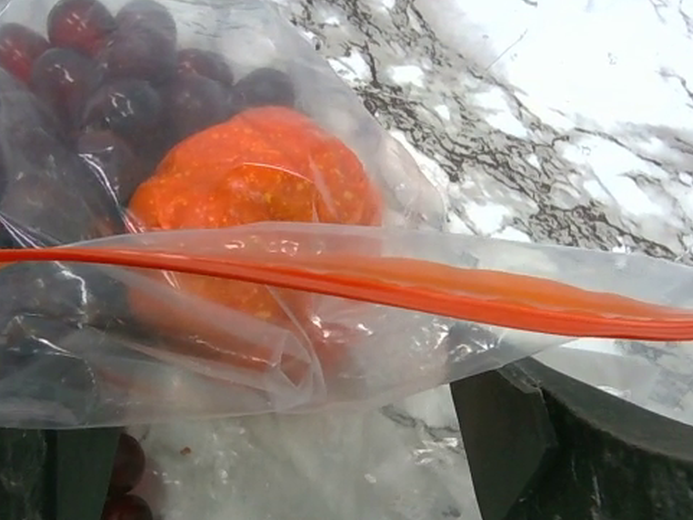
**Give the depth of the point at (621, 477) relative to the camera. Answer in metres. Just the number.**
0.070

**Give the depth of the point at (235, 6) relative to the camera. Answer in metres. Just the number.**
0.250

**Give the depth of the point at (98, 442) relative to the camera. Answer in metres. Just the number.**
0.120

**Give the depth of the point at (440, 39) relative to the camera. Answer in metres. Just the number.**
0.251

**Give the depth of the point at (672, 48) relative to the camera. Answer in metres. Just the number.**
0.256

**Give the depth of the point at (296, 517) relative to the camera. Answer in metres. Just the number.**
0.176

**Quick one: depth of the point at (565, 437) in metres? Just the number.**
0.086

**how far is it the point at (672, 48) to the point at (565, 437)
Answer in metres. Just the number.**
0.235

